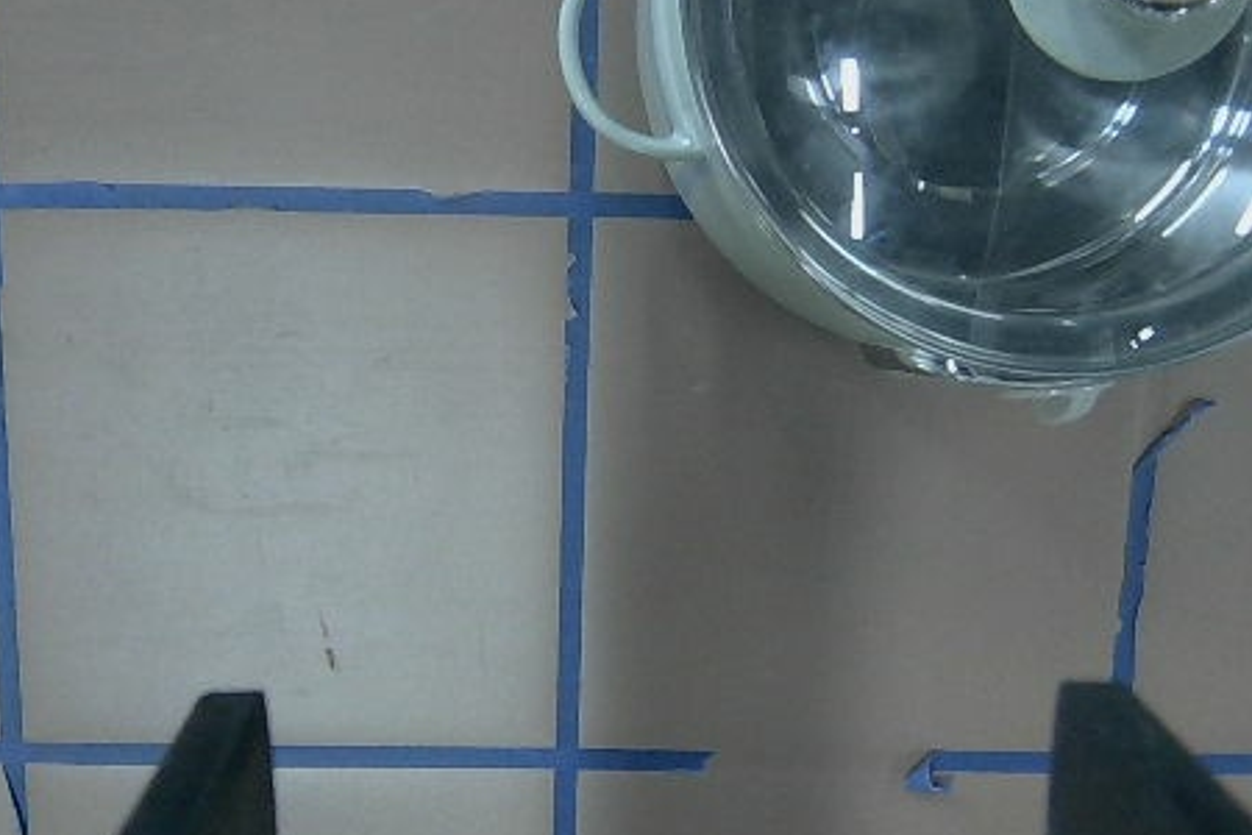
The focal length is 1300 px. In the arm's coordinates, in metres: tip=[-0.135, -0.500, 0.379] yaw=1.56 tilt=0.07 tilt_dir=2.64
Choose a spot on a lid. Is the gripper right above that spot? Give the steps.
Lid: pixel (1058, 26)
Spot straight below the gripper: (584, 367)
Offset right in the picture ~ 0.124 m
Offset up in the picture ~ 0.109 m
Picture right, in the arm's axes = (cos(yaw), sin(yaw)) = (cos(1.56), sin(1.56)) = (0.011, 1.000)
Picture up, in the arm's axes = (-sin(yaw), cos(yaw)) = (-1.000, 0.011)
Move = offset right * picture right + offset up * picture up = 0.124 * (0.011, 1.000) + 0.109 * (-1.000, 0.011) = (-0.108, 0.125) m
New position = tip + move = (-0.135, -0.500) + (-0.108, 0.125) = (-0.243, -0.375) m
Length of the move = sqrt((-0.108)**2 + 0.125**2) = 0.165 m
Lined up (within 0.02 m)? 0.165 >= 0.02, so no
